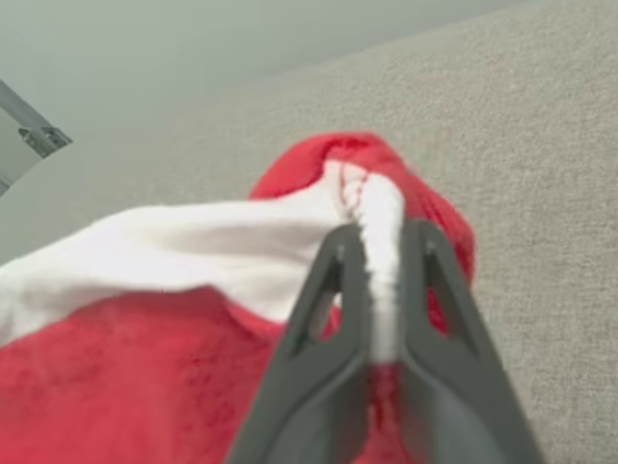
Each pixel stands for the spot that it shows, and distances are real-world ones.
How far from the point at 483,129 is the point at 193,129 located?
267mm

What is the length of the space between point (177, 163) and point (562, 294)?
1.082ft

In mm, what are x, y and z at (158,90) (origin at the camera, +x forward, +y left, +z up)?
(1108, 221, 209)

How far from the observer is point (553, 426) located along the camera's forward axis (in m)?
0.234

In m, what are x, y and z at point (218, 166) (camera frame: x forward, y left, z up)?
(0.484, 0.057, 0.042)

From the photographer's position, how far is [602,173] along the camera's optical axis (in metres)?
0.287

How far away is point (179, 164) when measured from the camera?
52.3cm

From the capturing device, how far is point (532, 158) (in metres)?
0.315

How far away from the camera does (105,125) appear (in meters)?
1.225

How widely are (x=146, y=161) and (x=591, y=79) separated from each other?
0.341 metres

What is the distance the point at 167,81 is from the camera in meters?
1.089

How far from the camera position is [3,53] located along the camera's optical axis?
3.873 ft

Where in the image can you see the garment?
(41, 445)

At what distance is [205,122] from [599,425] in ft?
1.297

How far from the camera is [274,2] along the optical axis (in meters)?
0.891
